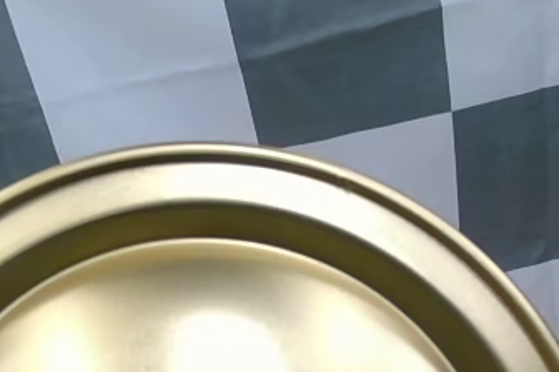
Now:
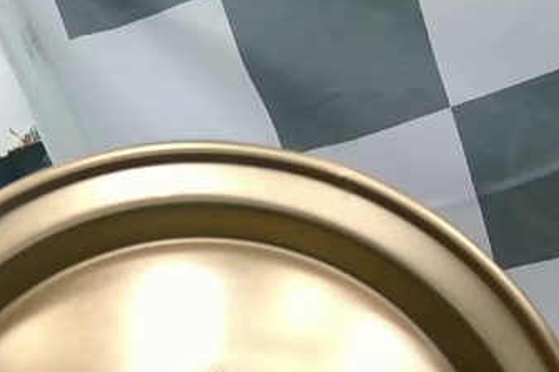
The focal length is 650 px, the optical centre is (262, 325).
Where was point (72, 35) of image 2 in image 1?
out of view
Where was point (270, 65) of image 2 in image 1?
out of view
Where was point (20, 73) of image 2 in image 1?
out of view
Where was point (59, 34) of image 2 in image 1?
out of view
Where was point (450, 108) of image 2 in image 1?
out of view
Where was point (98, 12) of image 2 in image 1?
out of view
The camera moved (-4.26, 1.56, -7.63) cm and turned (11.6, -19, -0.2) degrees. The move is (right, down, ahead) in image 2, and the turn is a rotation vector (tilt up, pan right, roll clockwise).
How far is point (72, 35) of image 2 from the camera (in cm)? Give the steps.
Same point in image 1: out of view, so can't triangulate
Estimated depth: about 59.9 cm
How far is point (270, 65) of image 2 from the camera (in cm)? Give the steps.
Same point in image 1: out of view, so can't triangulate
Estimated depth: about 56.9 cm
